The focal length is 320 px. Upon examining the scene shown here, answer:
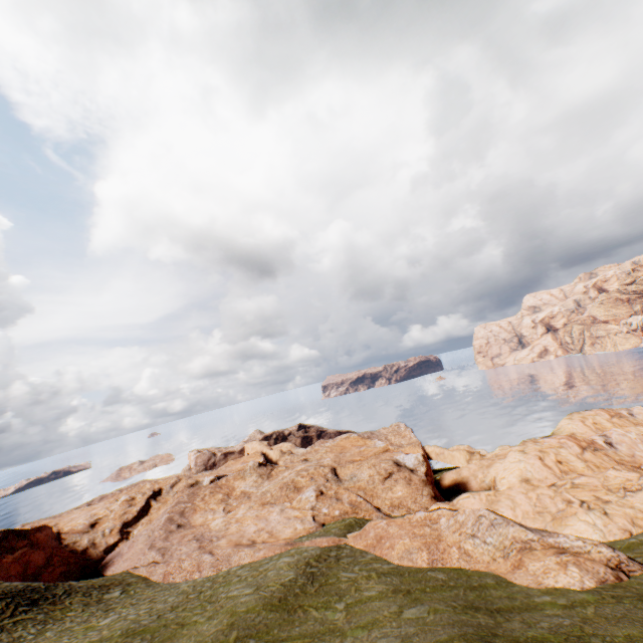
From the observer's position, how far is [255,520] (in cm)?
3634

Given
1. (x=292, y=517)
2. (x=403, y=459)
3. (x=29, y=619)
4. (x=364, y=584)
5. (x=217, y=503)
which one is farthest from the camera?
(x=217, y=503)

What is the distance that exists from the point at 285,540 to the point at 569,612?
25.1 m

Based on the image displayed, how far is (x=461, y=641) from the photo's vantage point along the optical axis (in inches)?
404

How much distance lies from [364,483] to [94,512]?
52385 millimetres

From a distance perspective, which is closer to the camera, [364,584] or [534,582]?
[534,582]

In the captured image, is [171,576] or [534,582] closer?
[534,582]

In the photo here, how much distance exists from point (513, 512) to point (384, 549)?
10.5m

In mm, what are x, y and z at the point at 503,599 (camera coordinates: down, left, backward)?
(12347, -8105, -14289)

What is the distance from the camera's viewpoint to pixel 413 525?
24250mm

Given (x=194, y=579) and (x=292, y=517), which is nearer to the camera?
(x=194, y=579)

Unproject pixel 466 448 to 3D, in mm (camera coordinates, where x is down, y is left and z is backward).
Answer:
(25745, -29408, -65125)

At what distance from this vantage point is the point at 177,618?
1820 centimetres

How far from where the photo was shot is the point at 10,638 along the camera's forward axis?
1973 cm

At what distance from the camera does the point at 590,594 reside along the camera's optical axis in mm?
13742

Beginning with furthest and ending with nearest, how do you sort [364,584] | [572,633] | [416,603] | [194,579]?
[194,579] → [364,584] → [416,603] → [572,633]

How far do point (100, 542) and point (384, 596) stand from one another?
50.3m

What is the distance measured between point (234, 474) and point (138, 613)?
40184mm

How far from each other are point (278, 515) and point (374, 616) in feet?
83.1

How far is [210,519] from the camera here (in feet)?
140

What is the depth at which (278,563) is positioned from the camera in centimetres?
2391

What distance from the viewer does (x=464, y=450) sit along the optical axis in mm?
62031

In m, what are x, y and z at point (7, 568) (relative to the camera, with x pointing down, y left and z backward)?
(25.53, 32.50, -33.28)
